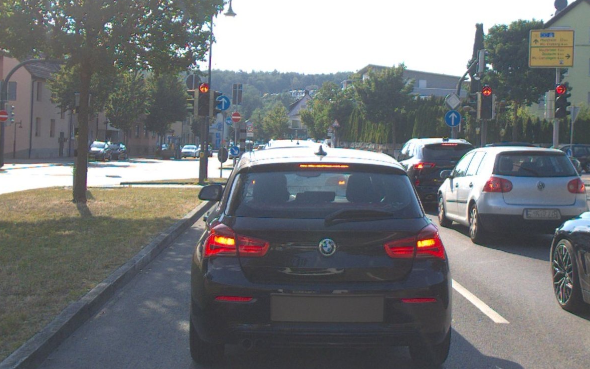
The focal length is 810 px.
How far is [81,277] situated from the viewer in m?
8.05

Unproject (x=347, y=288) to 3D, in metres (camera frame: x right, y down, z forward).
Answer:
(0.30, 0.57, 4.67)

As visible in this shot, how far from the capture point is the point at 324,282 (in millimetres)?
4830

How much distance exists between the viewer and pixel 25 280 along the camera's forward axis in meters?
7.72

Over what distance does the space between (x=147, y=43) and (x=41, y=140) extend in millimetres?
49700

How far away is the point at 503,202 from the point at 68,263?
6.45 metres

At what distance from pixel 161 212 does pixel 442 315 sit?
454 inches

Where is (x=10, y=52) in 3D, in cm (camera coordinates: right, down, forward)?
(-647, -286, 1811)

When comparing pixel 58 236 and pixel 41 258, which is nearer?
pixel 41 258

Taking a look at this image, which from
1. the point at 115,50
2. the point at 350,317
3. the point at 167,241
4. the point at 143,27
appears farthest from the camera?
the point at 143,27

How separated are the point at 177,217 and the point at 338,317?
10.2m

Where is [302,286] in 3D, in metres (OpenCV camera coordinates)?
(0.05, 0.58, 4.82)

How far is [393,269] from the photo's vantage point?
498 centimetres

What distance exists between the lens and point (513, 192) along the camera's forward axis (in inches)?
476

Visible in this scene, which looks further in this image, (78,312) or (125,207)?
(125,207)

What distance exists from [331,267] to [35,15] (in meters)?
12.8

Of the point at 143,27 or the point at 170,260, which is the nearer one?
the point at 170,260

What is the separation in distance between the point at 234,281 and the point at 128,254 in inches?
208

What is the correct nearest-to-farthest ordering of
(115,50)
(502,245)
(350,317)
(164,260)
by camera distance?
(350,317) < (164,260) < (502,245) < (115,50)

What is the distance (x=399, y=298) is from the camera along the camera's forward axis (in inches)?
191

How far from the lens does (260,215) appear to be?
16.0ft

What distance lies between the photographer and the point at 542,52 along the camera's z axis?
2807 cm

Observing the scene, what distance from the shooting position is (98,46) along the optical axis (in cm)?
1509
